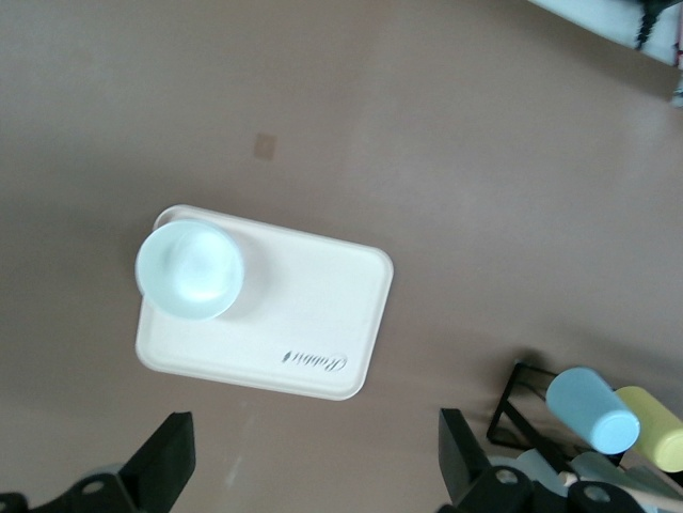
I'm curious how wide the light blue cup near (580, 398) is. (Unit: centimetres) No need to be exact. Maybe 7cm.
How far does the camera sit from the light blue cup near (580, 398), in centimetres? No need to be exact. Somewhere near 51cm.
